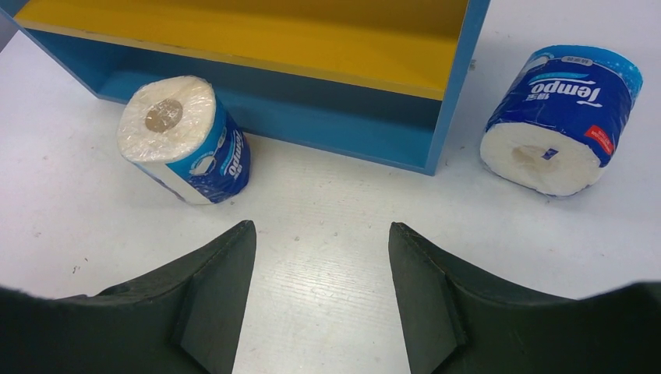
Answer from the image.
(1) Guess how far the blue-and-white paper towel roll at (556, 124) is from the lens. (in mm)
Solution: 282 millimetres.
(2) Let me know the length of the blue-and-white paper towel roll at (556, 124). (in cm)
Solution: I'd put the blue-and-white paper towel roll at (556, 124) at 14.1 centimetres.
